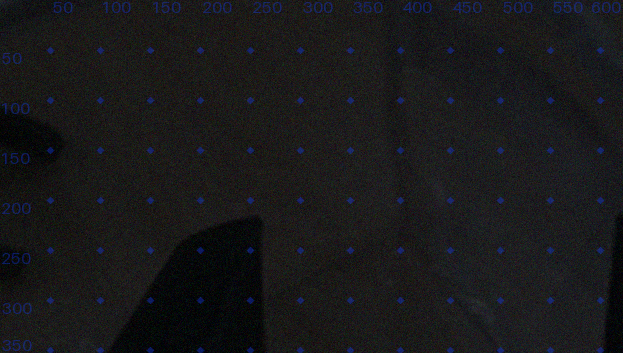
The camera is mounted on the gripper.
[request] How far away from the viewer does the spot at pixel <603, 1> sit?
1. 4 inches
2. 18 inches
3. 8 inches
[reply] 2
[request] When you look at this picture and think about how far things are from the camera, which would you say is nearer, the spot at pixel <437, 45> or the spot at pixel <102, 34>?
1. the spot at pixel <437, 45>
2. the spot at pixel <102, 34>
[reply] 1
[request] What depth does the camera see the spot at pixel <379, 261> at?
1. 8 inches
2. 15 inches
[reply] 2
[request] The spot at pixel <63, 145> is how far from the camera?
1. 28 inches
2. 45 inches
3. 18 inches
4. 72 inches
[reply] 3
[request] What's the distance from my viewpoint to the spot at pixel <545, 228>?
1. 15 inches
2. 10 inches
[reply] 1
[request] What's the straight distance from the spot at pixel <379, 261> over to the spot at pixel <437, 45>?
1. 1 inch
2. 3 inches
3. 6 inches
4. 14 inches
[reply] 3
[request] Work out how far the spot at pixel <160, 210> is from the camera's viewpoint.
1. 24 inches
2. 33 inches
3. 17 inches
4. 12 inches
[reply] 3
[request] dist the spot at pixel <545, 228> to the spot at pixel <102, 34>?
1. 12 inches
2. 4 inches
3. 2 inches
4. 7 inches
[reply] 1
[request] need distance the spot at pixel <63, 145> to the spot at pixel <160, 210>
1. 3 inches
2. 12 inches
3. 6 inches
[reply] 1
